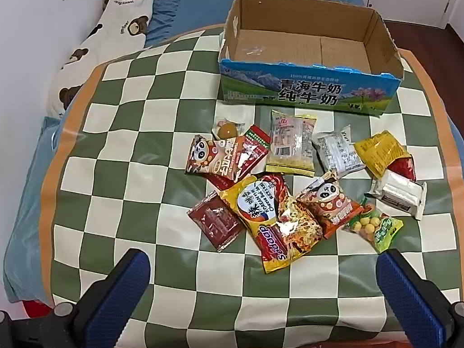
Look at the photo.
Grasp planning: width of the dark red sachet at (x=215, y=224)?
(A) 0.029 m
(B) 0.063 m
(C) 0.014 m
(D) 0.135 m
B
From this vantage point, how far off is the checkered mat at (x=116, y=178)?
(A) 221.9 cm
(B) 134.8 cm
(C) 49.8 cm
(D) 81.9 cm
C
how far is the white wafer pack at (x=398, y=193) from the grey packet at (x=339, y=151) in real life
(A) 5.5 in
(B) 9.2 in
A
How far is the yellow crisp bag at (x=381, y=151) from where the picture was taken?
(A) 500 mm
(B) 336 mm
A
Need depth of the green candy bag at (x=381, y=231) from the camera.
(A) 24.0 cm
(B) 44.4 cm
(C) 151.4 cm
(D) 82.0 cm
B
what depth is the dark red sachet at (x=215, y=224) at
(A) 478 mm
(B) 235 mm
A
